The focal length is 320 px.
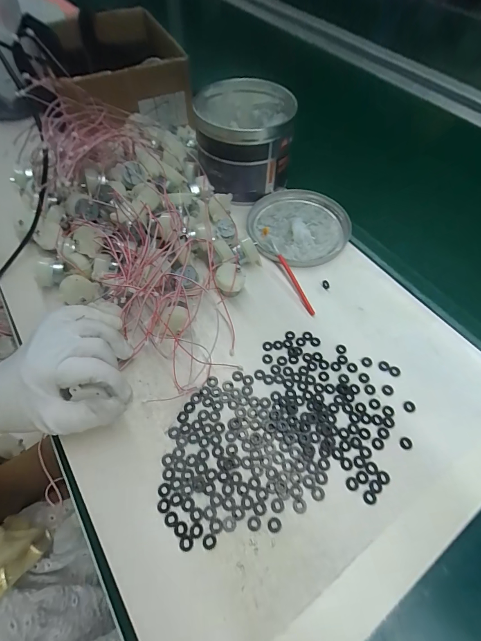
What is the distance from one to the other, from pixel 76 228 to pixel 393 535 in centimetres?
40.7

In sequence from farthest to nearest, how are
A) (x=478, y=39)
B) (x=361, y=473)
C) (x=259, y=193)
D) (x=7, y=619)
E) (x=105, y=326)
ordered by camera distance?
(x=478, y=39), (x=259, y=193), (x=105, y=326), (x=361, y=473), (x=7, y=619)

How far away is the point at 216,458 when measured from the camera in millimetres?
273

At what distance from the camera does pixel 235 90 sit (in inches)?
16.80

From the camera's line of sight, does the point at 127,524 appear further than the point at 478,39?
No

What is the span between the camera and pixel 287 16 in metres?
0.783

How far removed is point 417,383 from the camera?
0.309m

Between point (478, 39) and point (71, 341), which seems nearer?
point (71, 341)

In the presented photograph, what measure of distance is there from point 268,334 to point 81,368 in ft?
0.582

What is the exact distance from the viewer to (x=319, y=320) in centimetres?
35.0

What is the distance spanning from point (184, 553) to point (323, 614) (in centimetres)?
10.5

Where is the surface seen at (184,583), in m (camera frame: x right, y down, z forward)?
(-0.040, 0.188, 0.228)

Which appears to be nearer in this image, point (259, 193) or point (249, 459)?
point (249, 459)

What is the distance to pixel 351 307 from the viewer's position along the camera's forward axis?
1.164 feet

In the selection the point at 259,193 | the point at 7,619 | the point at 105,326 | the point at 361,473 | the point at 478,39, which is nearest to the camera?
the point at 7,619

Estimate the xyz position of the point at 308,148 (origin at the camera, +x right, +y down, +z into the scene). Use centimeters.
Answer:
(18.6, -47.3, 87.8)

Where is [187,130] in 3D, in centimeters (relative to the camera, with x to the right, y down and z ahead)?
(-7.9, -28.3, 47.6)

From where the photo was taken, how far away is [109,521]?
0.245 m

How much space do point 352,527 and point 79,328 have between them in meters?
0.279

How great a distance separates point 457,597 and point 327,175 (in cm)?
108.0

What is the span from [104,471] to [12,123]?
0.572m

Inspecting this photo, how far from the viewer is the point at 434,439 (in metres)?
0.283

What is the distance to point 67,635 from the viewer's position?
0.776 feet
